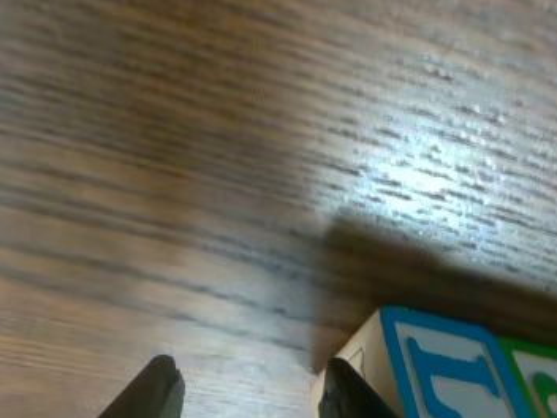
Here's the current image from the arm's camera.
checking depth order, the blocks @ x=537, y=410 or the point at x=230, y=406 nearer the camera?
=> the blocks @ x=537, y=410
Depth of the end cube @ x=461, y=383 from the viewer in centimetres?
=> 10 cm
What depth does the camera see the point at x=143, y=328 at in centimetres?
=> 11 cm
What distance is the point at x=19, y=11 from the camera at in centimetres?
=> 6 cm
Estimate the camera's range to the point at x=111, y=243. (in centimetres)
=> 9 cm
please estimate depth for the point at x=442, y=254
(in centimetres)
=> 10 cm
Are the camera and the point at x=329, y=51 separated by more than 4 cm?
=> yes
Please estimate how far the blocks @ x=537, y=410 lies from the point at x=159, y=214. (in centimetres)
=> 8 cm
